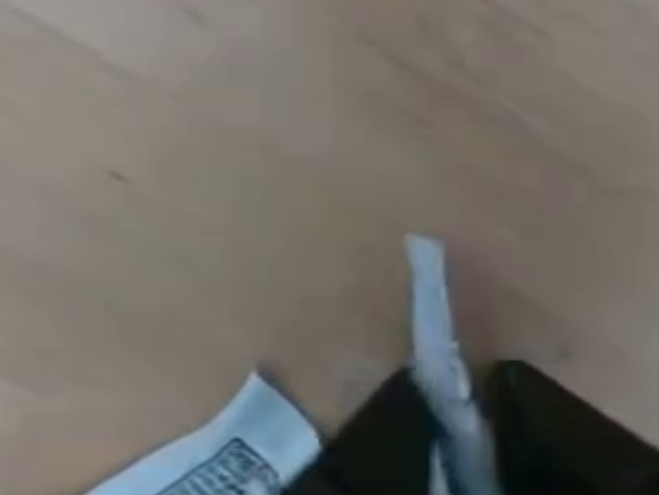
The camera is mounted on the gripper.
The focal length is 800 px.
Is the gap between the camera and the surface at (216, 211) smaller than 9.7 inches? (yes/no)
Yes

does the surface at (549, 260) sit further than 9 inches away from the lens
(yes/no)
No

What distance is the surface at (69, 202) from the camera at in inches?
3.9

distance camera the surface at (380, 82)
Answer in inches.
3.7

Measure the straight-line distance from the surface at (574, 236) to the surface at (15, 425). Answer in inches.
3.1

